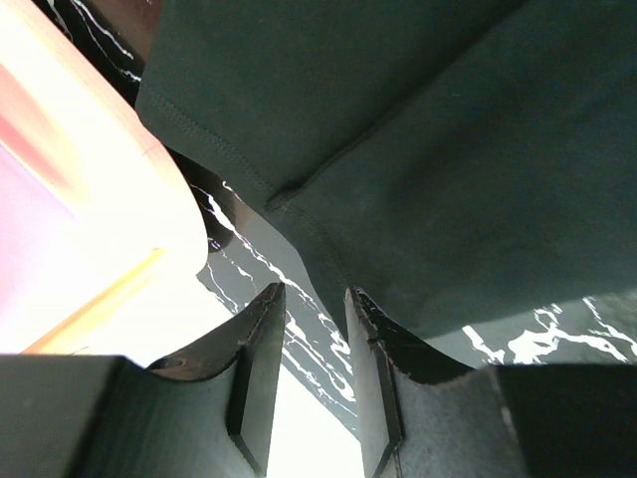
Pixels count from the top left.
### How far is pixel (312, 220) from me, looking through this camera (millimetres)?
Approximately 194 mm.

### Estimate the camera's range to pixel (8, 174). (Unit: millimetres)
Maybe 322 mm.

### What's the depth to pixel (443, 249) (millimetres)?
The camera is 160 mm from pixel (443, 249).

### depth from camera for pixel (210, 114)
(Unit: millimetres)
The camera is 192 mm from pixel (210, 114).

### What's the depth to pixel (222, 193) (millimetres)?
Depth: 244 mm.

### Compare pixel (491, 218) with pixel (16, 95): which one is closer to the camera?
Pixel (491, 218) is closest.

